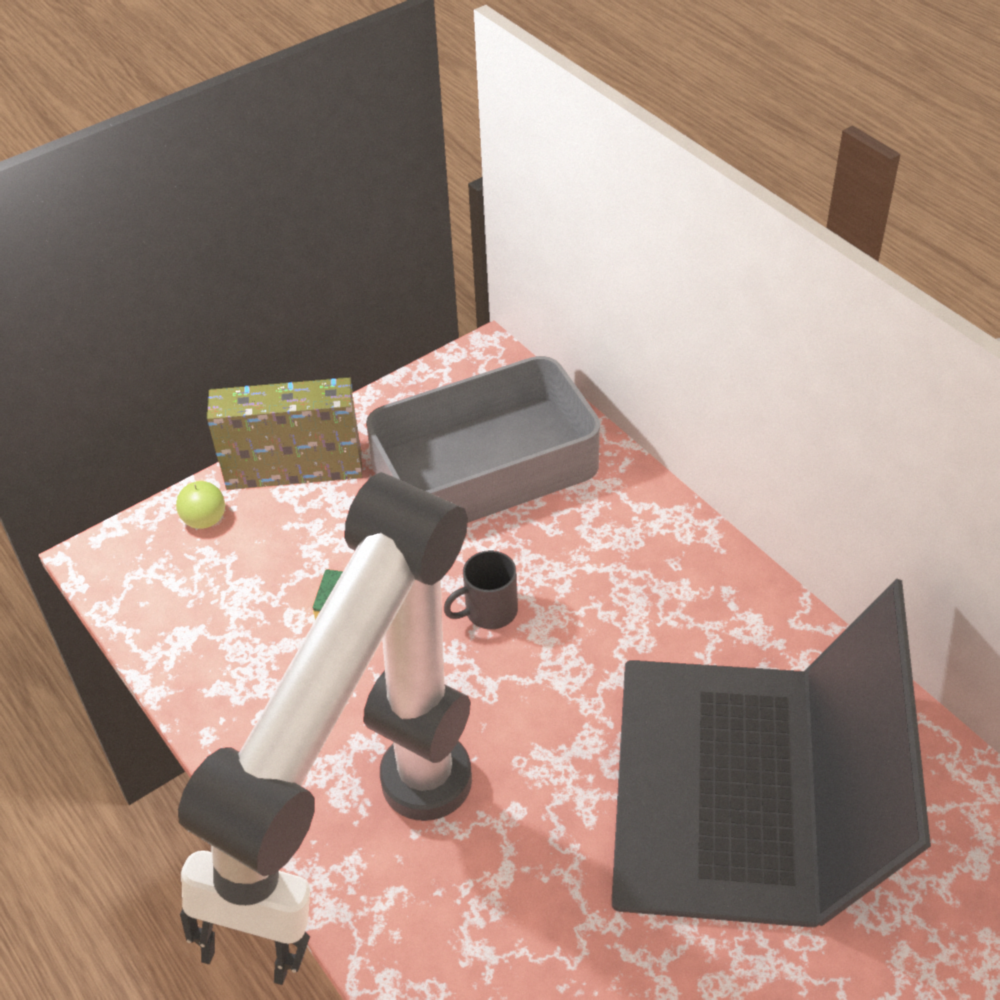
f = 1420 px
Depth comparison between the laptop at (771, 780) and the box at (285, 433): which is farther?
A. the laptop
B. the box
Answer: B
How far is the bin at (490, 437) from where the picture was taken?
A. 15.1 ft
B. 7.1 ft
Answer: B
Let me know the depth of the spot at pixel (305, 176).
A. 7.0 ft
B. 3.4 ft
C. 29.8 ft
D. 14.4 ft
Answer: A
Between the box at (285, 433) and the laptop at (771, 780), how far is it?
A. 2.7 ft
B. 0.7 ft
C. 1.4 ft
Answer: A
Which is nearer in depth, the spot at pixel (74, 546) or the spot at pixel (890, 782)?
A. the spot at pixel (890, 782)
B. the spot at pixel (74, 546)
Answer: A
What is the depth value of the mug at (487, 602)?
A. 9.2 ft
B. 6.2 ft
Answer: B
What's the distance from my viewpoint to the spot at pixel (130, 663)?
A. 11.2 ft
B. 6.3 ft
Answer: B
